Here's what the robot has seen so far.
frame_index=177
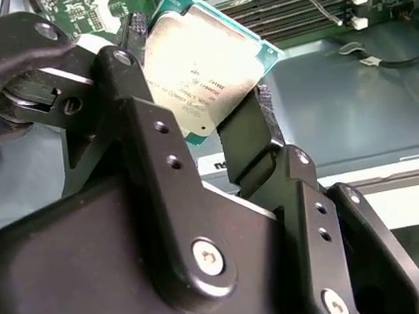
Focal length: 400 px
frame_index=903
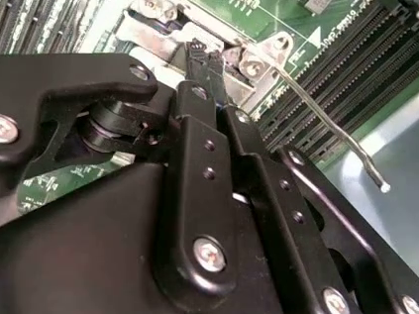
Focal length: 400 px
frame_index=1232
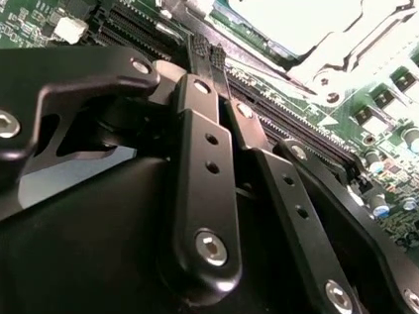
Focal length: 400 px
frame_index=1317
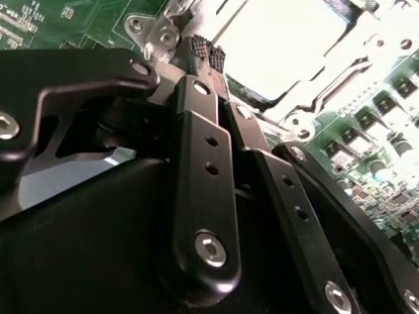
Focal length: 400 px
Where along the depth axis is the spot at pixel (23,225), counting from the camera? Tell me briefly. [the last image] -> Somewhere near 63 mm.
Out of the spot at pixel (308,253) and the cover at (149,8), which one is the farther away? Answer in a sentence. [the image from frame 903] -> The cover at (149,8) is farther.
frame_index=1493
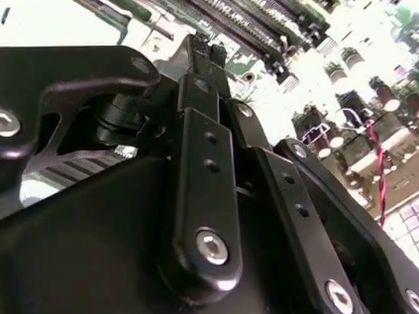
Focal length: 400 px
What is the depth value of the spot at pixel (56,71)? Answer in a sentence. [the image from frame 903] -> It's 95 mm away.
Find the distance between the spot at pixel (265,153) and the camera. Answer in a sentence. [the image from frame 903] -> That's 125 mm.
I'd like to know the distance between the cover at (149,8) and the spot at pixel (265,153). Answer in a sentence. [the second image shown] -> I get 66 mm.
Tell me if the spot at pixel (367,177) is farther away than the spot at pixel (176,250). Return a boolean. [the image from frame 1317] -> True
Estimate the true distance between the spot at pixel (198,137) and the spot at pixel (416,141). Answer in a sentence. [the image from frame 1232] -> That's roughly 124 mm.
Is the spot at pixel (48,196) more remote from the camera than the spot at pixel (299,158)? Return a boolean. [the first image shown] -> True
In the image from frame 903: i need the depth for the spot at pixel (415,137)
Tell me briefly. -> About 172 mm.
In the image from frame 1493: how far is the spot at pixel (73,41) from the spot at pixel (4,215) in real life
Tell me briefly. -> approx 110 mm
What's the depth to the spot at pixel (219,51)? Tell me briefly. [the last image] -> About 158 mm.
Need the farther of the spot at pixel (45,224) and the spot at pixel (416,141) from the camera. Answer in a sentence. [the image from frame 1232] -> The spot at pixel (416,141) sits farther back.
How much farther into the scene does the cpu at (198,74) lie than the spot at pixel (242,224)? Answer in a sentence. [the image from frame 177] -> The cpu at (198,74) sits 55 mm further back.
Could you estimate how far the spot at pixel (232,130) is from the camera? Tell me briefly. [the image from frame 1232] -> Roughly 125 mm.
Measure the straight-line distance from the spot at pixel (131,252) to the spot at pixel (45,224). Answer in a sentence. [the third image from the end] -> It's about 16 mm.
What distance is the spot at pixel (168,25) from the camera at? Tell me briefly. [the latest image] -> Close to 164 mm.
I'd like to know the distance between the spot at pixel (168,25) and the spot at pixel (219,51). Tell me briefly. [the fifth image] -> Around 25 mm, point to point.
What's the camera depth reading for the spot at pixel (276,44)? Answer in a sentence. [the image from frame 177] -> The spot at pixel (276,44) sits about 319 mm away.
